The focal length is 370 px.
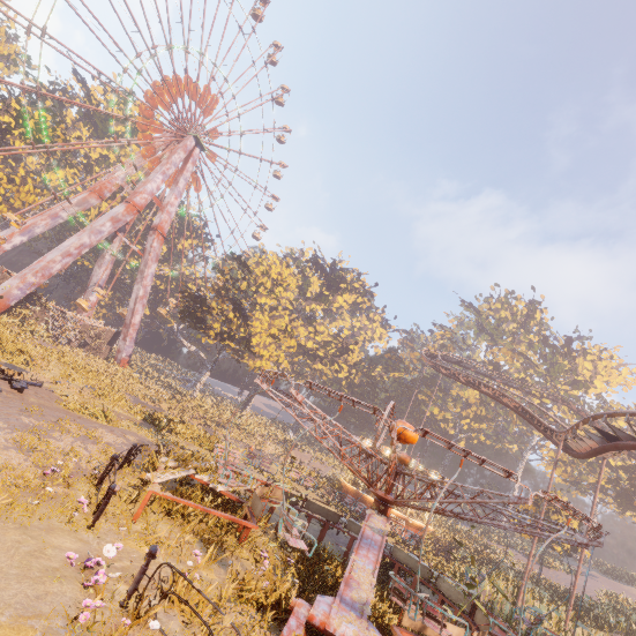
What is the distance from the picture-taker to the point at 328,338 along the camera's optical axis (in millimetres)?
58317

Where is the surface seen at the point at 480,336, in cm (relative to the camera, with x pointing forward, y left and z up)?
(6728, -3004, -345)

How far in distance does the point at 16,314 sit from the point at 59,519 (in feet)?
113

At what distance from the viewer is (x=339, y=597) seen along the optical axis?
261 inches

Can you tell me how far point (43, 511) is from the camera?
616cm

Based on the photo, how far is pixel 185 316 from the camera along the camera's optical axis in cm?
3648

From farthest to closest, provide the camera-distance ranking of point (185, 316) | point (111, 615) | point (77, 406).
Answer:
point (185, 316), point (77, 406), point (111, 615)

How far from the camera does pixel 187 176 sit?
43494 mm

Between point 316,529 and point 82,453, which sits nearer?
point 82,453

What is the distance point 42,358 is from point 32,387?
630cm

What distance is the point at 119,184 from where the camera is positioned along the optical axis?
41.8 metres

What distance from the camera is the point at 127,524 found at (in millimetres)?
6833

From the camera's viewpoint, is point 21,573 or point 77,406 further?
point 77,406

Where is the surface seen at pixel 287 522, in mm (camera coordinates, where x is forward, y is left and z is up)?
(6656, 530, -3704)

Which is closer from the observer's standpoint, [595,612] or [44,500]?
[44,500]

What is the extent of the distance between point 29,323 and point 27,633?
3598 cm

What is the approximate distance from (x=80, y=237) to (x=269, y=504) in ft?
101

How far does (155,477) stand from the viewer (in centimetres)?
815

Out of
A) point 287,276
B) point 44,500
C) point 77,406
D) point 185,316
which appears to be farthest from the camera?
point 287,276

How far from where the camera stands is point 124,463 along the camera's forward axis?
33.0ft

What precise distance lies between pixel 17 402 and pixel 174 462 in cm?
674

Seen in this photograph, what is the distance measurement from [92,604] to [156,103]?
4811 cm

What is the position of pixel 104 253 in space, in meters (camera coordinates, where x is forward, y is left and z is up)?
(44.02, 25.02, 7.56)
